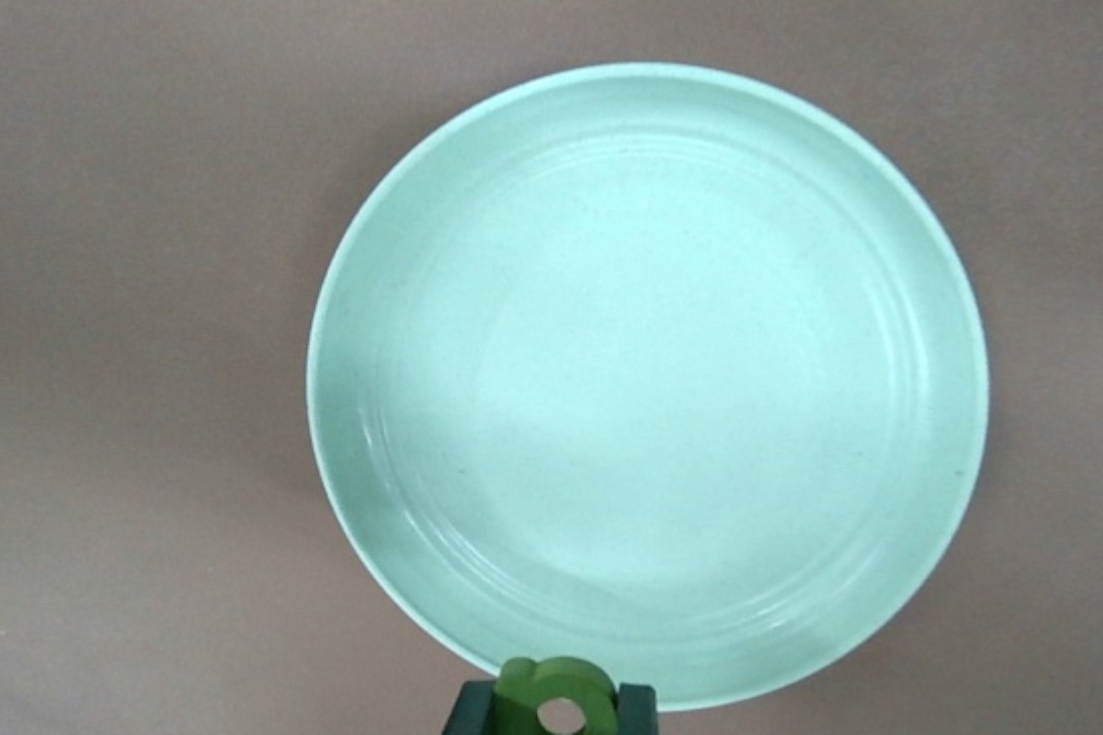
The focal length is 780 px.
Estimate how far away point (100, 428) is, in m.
0.27
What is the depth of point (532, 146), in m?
0.21
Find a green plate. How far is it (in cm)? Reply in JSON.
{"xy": [646, 376], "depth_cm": 24.0}
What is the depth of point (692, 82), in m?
0.19
